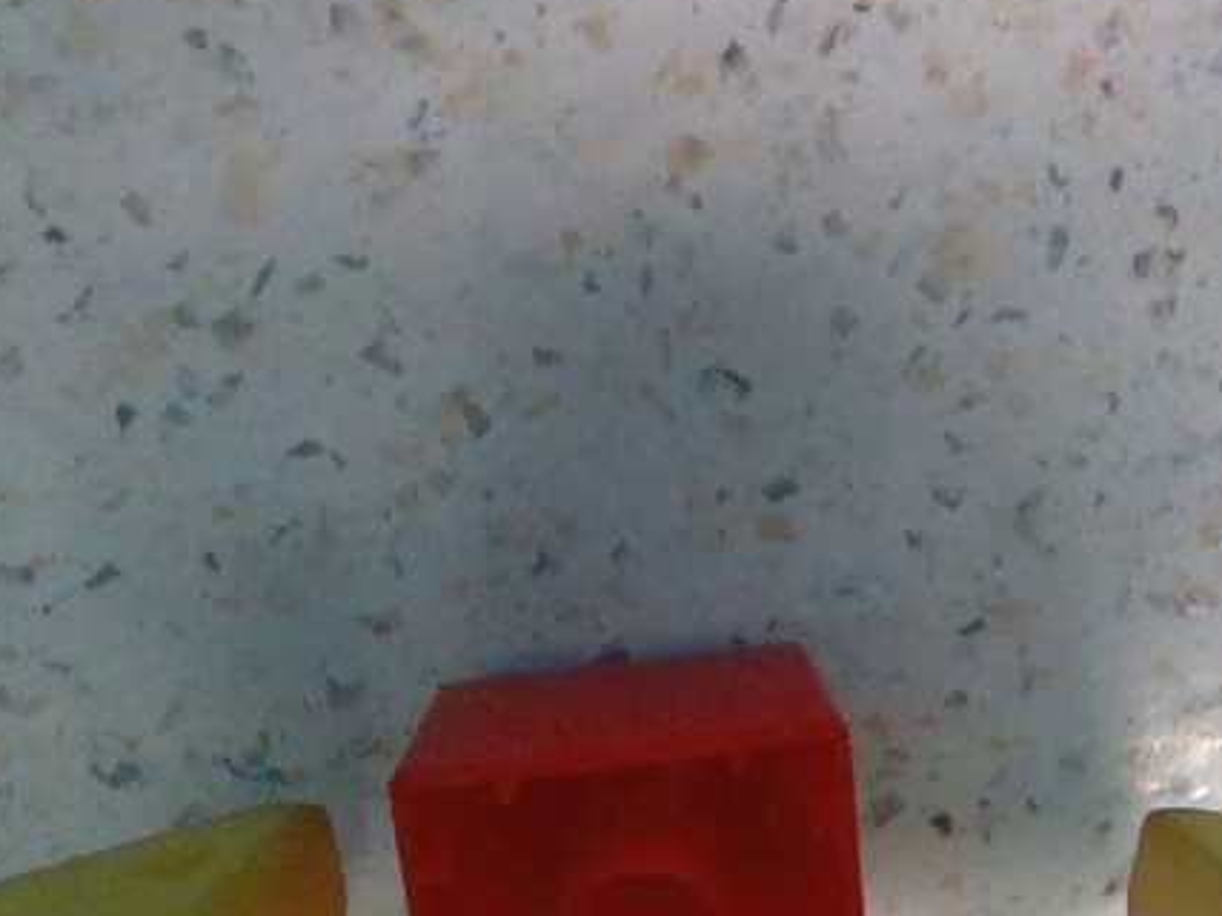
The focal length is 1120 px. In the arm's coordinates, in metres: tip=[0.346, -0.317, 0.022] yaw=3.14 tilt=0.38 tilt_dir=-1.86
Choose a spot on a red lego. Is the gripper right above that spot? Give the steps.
Red lego: at (631, 848)
Where the gripper would land: (730, 868)
Gap right in the image ≈ -0.008 m
Gap up in the image ≈ 0.008 m
Image right, in the arm's axes = (cos(yaw), sin(yaw)) = (cos(3.14), sin(3.14)) = (-1.000, 0.002)
Image up, in the arm's axes = (-sin(yaw), cos(yaw)) = (-0.002, -1.000)
Move = gap right × image right + gap up × image up = -0.008 × (-1.000, 0.002) + 0.008 × (-0.002, -1.000) = (0.008, -0.008) m
New position = tip + move = (0.346, -0.317) + (0.008, -0.008) = (0.354, -0.325) m
Length of the move = √(0.008² + (-0.008)²) = 0.011 m
Lined up (within 0.02 m)? 0.011 < 0.02, so yes
